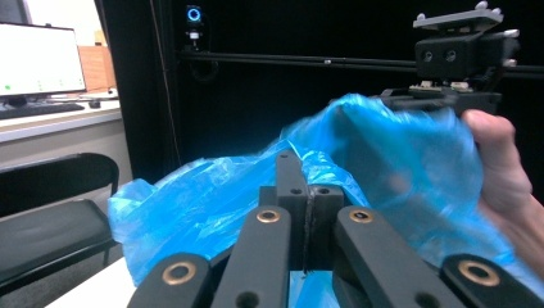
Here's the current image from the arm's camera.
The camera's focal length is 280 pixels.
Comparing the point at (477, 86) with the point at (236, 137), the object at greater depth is the point at (236, 137).
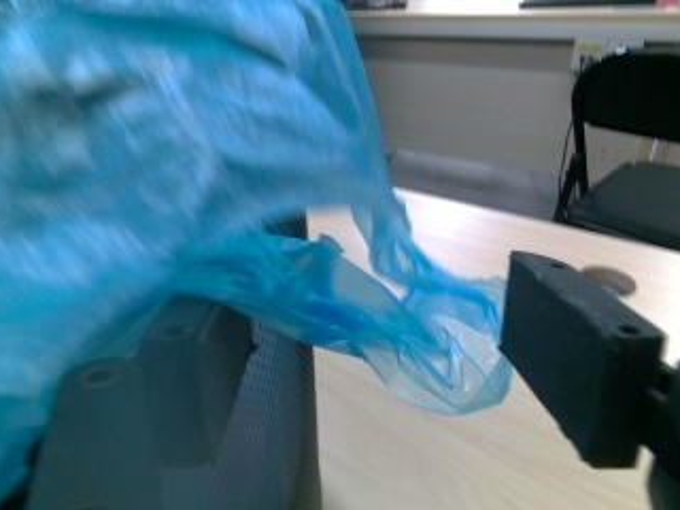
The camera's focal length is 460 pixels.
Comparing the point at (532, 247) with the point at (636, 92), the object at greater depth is the point at (636, 92).
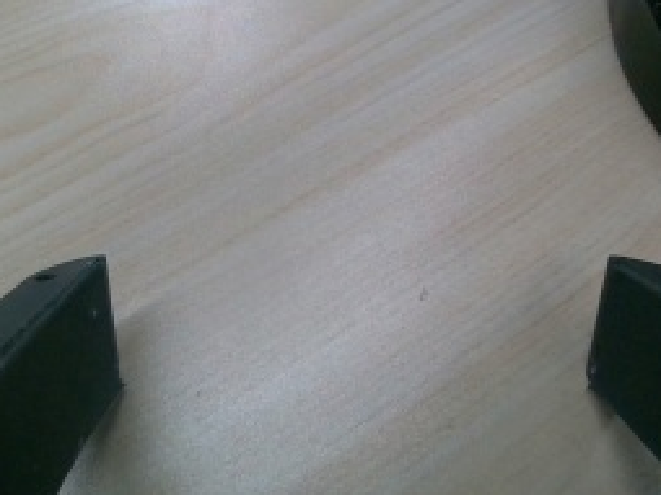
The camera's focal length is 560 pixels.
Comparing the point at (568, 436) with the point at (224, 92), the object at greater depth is the point at (224, 92).
